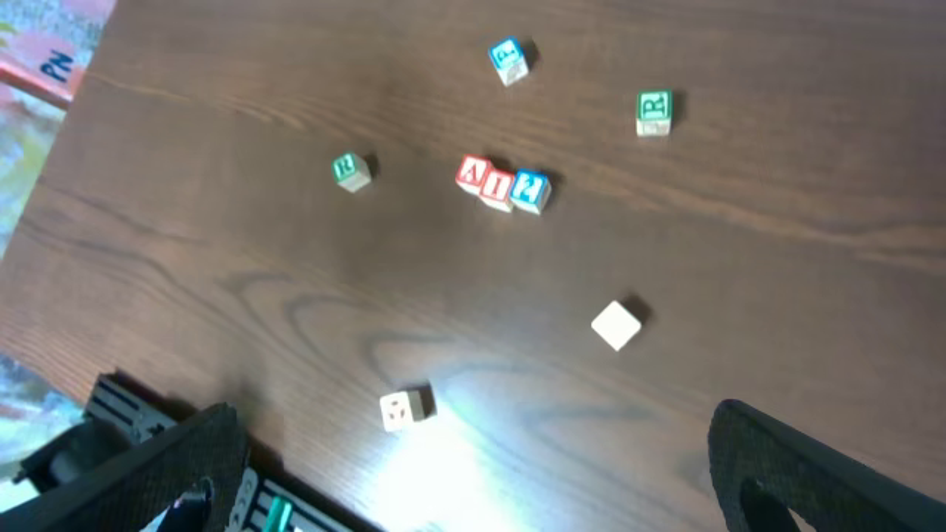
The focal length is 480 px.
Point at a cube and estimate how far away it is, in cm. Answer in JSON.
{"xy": [655, 102], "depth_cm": 43.6}
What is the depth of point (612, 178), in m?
0.47
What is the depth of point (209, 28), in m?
0.72
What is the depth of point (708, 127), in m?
0.45
